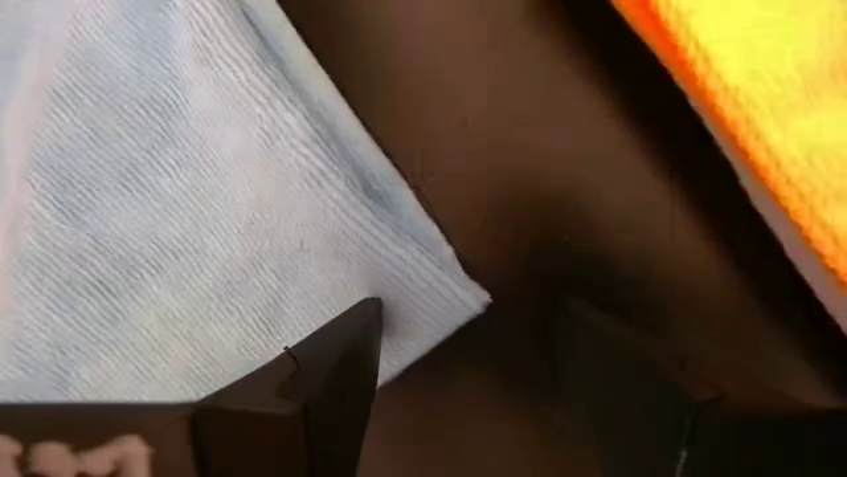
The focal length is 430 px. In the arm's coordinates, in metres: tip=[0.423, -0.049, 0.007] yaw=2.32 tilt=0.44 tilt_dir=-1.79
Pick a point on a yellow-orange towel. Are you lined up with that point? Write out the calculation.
Yellow-orange towel: pixel (751, 53)
Where the gripper would land: (468, 311)
Gap right in the picture ~ 0.057 m
Gap up in the picture ~ 0.055 m
Picture right, in the arm's axes = (cos(yaw), sin(yaw)) = (cos(2.32), sin(2.32)) = (-0.681, 0.732)
Picture up, in the arm's axes = (-sin(yaw), cos(yaw)) = (-0.732, -0.681)
Move = gap right * picture right + gap up * picture up = 0.057 * (-0.681, 0.732) + 0.055 * (-0.732, -0.681) = (-0.079, 0.004) m
Goal = tip + move = (0.423, -0.049) + (-0.079, 0.004) = (0.344, -0.045) m
Distance to move = sqrt((-0.079)**2 + 0.004**2) = 0.079 m
Lined up (within 0.02 m)? 0.079 >= 0.02, so no
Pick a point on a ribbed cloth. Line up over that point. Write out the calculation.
Ribbed cloth: pixel (213, 213)
Where the gripper would land: (468, 311)
Gap right in the picture ~ -0.067 m
Gap up in the picture ~ 0.026 m
Picture right, in the arm's axes = (cos(yaw), sin(yaw)) = (cos(2.32), sin(2.32)) = (-0.681, 0.732)
Picture up, in the arm's axes = (-sin(yaw), cos(yaw)) = (-0.732, -0.681)
Move = gap right * picture right + gap up * picture up = -0.067 * (-0.681, 0.732) + 0.026 * (-0.732, -0.681) = (0.027, -0.067) m
Goal = tip + move = (0.423, -0.049) + (0.027, -0.067) = (0.450, -0.116) m
Distance to move = sqrt(0.027**2 + (-0.067)**2) = 0.072 m
Already lined up (within 0.02 m)? 0.072 >= 0.02, so no
